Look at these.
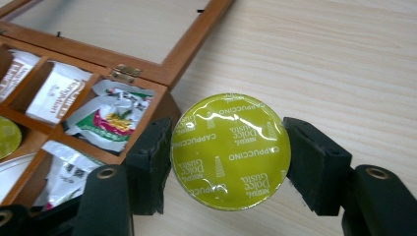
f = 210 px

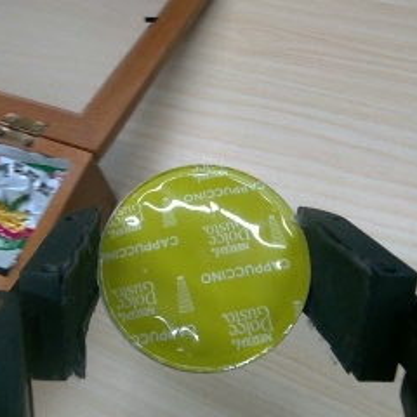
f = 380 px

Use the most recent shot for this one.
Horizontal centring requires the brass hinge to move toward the right.
